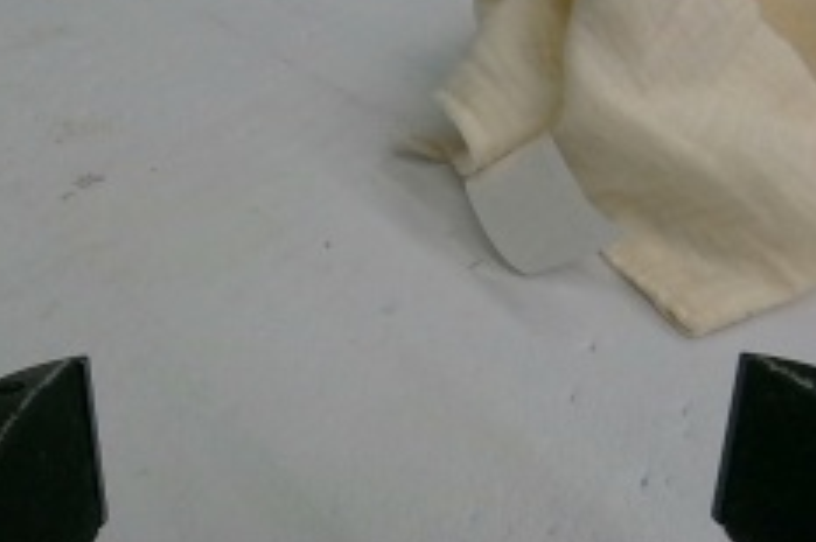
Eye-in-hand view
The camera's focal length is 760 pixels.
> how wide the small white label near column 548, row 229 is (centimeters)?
2.8 cm.
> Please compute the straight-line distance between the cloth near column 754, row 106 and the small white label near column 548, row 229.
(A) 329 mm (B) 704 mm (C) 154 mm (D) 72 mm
(D) 72 mm
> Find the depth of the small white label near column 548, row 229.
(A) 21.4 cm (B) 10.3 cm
(A) 21.4 cm
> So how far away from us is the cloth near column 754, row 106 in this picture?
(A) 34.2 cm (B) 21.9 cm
(B) 21.9 cm
